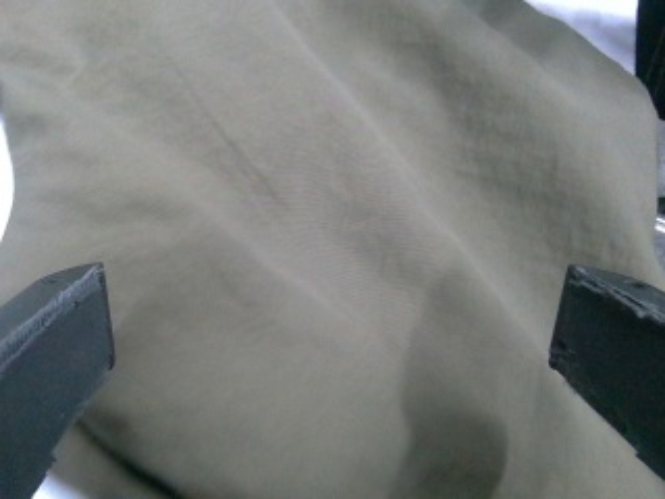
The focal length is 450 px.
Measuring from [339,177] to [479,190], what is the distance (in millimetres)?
56

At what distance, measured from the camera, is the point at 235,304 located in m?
0.124

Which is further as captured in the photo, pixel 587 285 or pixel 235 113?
pixel 235 113

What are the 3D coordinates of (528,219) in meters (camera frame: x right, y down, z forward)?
(0.070, -0.011, 0.169)

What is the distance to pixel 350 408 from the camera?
0.120 meters

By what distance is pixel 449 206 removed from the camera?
0.554ft

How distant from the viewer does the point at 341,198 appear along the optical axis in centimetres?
15.2

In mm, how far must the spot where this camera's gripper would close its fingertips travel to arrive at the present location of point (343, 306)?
25

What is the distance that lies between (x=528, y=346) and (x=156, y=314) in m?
0.099

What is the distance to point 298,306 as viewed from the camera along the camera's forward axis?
0.130 m

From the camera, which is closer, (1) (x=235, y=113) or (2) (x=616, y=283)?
(2) (x=616, y=283)

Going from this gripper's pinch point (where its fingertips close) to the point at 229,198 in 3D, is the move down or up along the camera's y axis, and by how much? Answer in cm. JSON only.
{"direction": "up", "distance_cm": 2.4}

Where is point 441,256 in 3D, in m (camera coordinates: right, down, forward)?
(0.035, 0.002, 0.149)

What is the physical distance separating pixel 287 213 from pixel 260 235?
13 mm

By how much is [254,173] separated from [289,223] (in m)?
0.021

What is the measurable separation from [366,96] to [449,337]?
0.346 feet

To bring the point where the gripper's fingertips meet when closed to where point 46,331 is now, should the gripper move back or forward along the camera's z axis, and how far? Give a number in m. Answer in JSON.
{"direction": "back", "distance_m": 0.050}

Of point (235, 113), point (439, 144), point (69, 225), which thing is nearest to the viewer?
point (69, 225)

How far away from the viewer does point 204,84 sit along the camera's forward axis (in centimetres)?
16.1

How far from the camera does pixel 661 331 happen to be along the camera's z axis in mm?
73

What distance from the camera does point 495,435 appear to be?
0.405ft

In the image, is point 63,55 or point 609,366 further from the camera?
point 63,55

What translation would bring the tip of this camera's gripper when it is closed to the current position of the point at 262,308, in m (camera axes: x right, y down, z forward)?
(-0.019, 0.009, 0.012)

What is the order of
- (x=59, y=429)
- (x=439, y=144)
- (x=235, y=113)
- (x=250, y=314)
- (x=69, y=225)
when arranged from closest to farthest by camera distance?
1. (x=59, y=429)
2. (x=69, y=225)
3. (x=250, y=314)
4. (x=235, y=113)
5. (x=439, y=144)

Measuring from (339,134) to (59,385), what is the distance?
12.3cm

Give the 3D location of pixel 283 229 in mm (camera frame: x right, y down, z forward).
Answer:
(-16, -6, 144)

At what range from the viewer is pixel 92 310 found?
0.077 m
